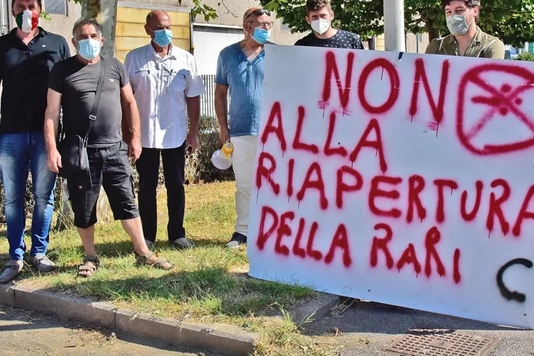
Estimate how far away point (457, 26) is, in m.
4.375
